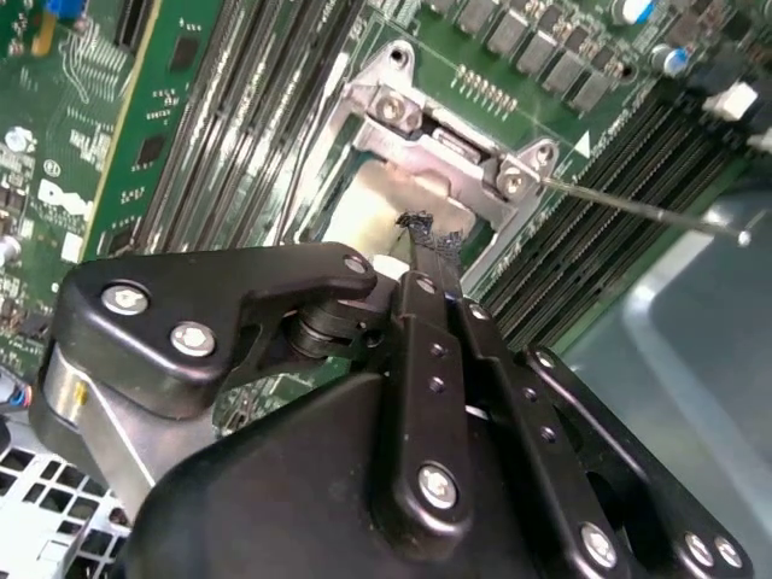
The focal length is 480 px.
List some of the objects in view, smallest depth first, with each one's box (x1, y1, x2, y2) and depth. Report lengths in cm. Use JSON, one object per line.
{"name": "thin metal rod", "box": [540, 177, 751, 247], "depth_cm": 11.0}
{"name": "green motherboard", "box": [0, 0, 772, 379], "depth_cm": 12.2}
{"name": "cylindrical capacitor", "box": [651, 45, 689, 77], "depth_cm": 13.4}
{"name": "black memory slot", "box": [197, 2, 324, 247], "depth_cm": 13.7}
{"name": "black memory slot", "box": [230, 0, 365, 247], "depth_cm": 13.8}
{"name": "black memory slot", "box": [141, 0, 276, 247], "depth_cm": 14.8}
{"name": "cylindrical capacitor", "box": [4, 127, 33, 153], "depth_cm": 15.2}
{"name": "black memory slot", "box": [498, 123, 688, 334], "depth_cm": 15.6}
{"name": "black memory slot", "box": [166, 0, 288, 251], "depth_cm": 15.8}
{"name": "black memory slot", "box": [484, 98, 667, 314], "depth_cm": 16.4}
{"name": "black memory slot", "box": [513, 152, 729, 346], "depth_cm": 16.8}
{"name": "black memory slot", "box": [507, 139, 714, 344], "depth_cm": 17.3}
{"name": "white plastic grid", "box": [0, 420, 129, 579], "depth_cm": 22.6}

